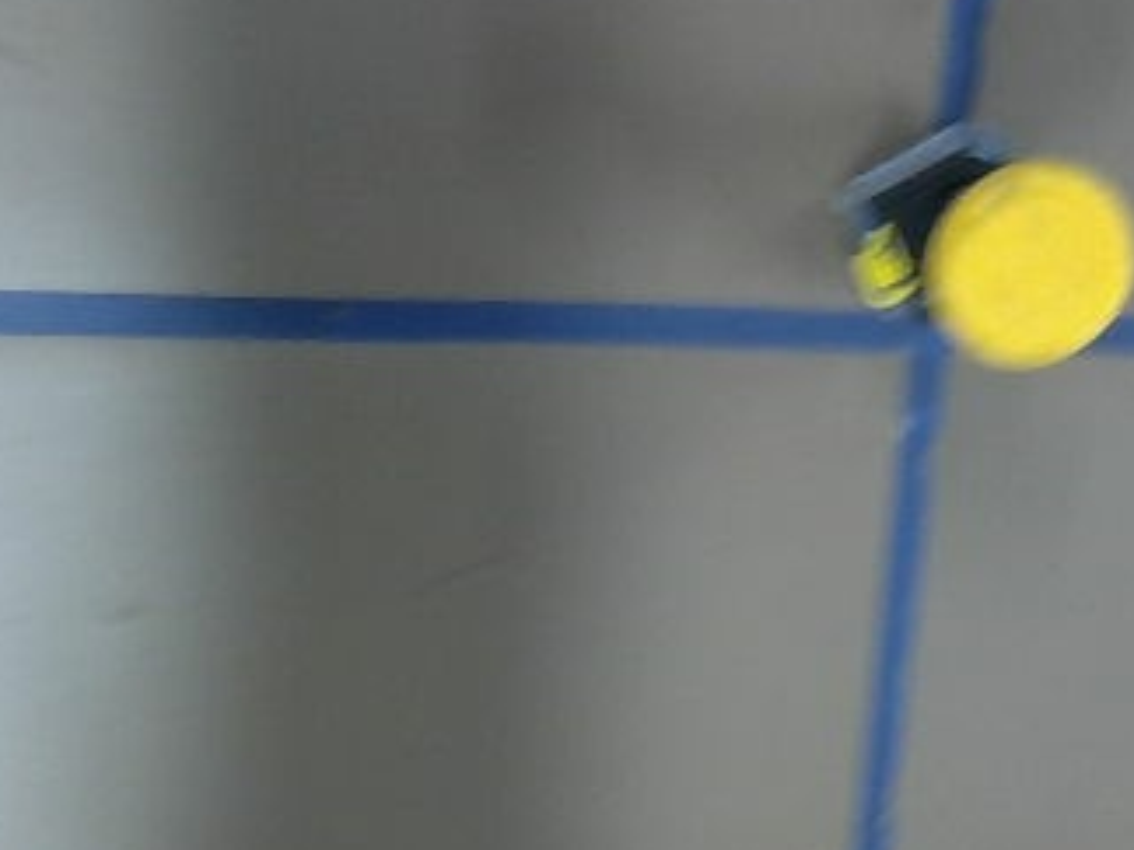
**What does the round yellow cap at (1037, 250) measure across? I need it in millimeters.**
39 millimeters.

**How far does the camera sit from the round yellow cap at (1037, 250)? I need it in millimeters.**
315 millimeters.

